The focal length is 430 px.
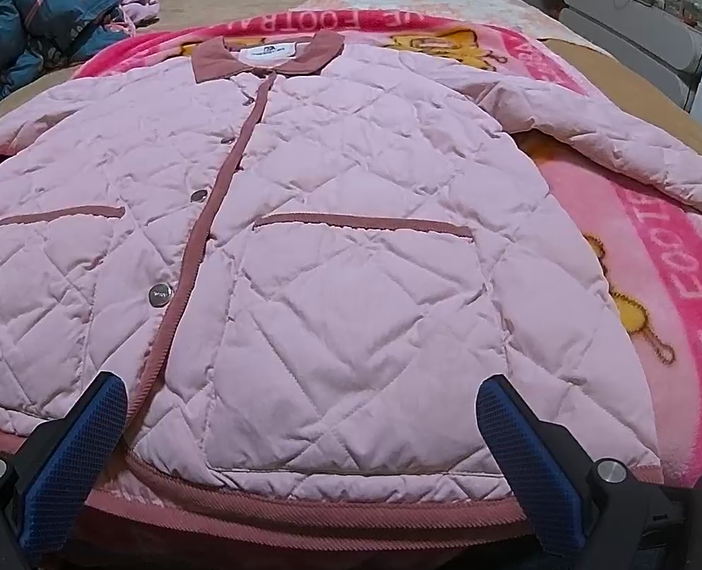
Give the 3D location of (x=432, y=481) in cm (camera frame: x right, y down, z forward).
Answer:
(3.9, 9.0, 18.1)

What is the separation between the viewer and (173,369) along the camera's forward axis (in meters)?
0.209

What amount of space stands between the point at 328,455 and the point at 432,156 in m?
0.263

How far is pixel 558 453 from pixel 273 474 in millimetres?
141

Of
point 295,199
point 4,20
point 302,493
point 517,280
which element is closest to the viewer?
point 302,493

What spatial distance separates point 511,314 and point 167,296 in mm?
199

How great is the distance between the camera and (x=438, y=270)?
0.245 m

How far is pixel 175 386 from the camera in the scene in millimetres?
205

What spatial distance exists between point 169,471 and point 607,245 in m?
0.349

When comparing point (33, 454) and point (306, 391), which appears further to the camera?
point (306, 391)

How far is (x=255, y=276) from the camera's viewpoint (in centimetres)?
24.3

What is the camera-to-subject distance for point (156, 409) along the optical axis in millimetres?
198

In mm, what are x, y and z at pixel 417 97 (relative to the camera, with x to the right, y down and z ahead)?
(77, -205, 442)

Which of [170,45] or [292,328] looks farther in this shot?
[170,45]

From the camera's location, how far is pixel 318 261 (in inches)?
9.76

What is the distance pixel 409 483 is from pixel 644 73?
1900 millimetres

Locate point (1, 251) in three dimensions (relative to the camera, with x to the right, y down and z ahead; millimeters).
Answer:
(-267, -22, 252)

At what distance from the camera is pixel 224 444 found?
7.40 inches

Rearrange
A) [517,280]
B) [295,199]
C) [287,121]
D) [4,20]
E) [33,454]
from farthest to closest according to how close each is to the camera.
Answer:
[4,20]
[287,121]
[295,199]
[517,280]
[33,454]

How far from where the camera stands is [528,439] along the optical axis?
0.086 m

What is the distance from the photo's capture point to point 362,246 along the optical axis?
0.260m

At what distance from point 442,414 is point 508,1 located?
1533 mm

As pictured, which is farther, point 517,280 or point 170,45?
point 170,45
